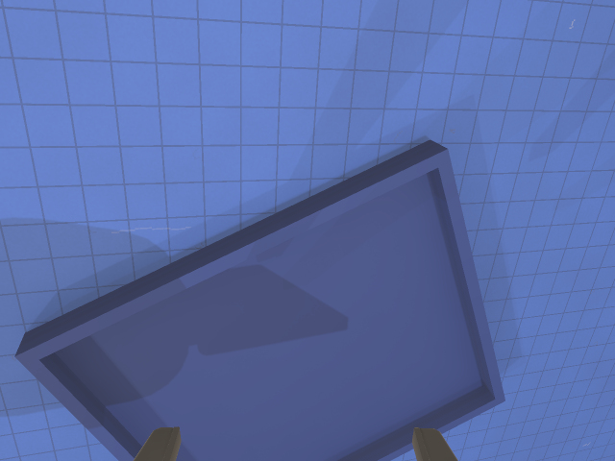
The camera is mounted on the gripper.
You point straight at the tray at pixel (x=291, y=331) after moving 2 mm to the left and 6 mm up.
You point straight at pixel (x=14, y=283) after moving 84 mm to the left and 38 mm up.
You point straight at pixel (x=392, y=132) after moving 31 mm to the right and 77 mm up.
